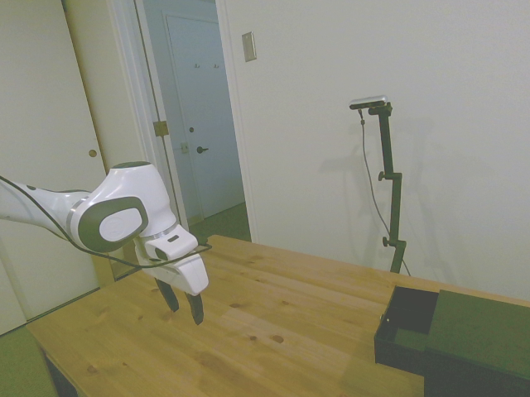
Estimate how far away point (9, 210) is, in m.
0.508
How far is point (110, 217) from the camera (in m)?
0.513
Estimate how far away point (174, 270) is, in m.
0.623
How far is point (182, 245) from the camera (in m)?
0.589
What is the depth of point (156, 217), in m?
0.594
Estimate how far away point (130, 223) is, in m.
0.537
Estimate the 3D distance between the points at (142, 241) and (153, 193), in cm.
9.4
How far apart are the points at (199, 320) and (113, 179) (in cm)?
33.5
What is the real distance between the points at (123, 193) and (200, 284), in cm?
21.4
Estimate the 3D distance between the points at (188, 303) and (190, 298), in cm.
1.9
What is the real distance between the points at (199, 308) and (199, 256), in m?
0.132
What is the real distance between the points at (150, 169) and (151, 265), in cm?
21.8
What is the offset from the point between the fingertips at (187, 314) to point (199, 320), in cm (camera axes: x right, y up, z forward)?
3.4, 0.0, -3.3
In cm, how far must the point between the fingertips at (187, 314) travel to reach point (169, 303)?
4.9
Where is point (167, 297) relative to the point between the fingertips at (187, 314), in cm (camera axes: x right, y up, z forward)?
-4.5, 3.6, 0.6
